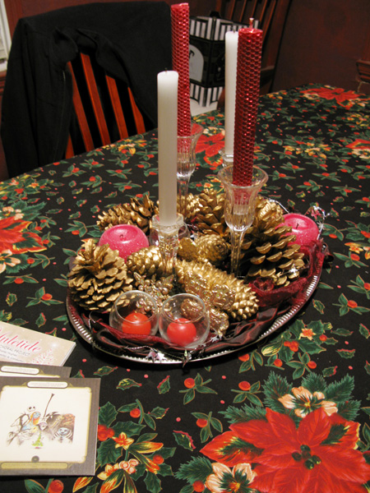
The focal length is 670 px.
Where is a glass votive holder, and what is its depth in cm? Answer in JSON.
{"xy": [184, 320], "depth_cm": 95.2}
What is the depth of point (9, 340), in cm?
99.0
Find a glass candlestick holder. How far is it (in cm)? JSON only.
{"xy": [240, 208], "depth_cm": 94.5}
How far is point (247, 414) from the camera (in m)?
0.91
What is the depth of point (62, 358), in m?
0.97
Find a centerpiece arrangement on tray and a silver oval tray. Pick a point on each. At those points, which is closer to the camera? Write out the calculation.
Centerpiece arrangement on tray: pixel (196, 245), depth ≈ 107.1 cm
Silver oval tray: pixel (172, 359), depth ≈ 94.9 cm
Depths: 94.9 < 107.1
Answer: silver oval tray
